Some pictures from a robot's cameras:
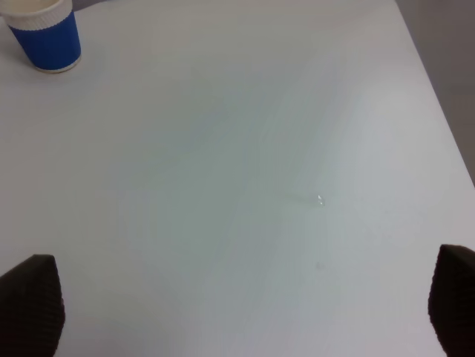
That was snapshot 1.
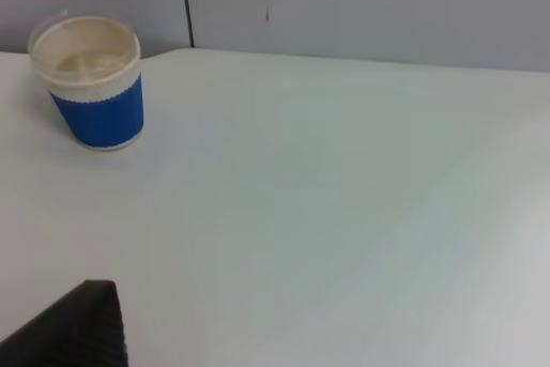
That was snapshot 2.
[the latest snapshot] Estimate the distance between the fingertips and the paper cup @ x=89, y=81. That's about 40.6 centimeters.
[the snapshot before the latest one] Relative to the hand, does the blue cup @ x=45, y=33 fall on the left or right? Pretty sure it's left.
